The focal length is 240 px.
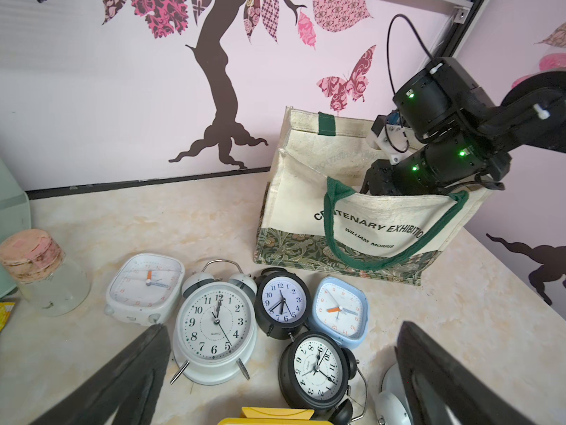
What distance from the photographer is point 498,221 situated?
0.650 metres

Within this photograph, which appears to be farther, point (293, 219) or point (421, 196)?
point (293, 219)

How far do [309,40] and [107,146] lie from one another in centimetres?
48.3

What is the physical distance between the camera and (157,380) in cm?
9.5

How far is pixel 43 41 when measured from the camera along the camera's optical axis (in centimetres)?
34.3

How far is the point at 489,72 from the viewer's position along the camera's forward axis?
610 millimetres

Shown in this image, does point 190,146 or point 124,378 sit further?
point 190,146

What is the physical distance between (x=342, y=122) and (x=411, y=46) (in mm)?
426

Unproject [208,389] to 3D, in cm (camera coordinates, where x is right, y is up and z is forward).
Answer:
(-9.7, -21.4, 31.4)

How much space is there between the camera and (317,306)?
15.41 inches

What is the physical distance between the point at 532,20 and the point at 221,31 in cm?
69.2

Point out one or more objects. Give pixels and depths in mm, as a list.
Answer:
- green handle [329, 219]: 316 mm
- white twin-bell clock [216, 328]: 322 mm
- black clock [317, 368]: 320 mm
- canvas bag [377, 221]: 326 mm

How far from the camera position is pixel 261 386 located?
1.077 ft

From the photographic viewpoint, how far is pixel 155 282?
35.4 centimetres

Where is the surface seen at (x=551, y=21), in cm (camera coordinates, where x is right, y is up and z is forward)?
(57.7, 38.3, 50.2)

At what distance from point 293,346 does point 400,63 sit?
0.735 m

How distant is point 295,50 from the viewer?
51.8 centimetres

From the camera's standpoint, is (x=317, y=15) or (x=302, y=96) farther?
(x=302, y=96)
